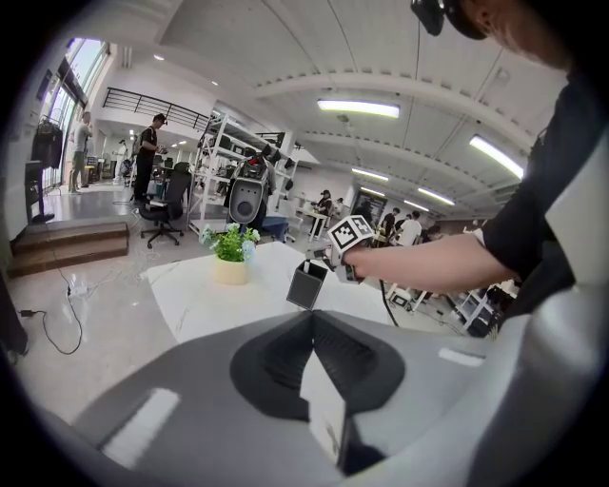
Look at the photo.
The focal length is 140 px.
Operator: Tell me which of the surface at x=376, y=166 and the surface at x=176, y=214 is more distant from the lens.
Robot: the surface at x=376, y=166
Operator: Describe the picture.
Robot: A fisheye view of a bright workshop shows a person's arm reaching over a white table with a potted plant, with shelves, an office chair and several people in the background.
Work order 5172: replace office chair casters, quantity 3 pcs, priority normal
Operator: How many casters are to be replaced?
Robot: The work order calls for 3 casters.
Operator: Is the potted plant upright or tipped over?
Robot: The potted plant is standing upright.
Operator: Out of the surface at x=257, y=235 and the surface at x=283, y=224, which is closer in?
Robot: the surface at x=257, y=235
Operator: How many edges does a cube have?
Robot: Twelve edges
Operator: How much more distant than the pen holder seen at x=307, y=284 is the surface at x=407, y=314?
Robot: 1.39 m
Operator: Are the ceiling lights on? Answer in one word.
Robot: Yes
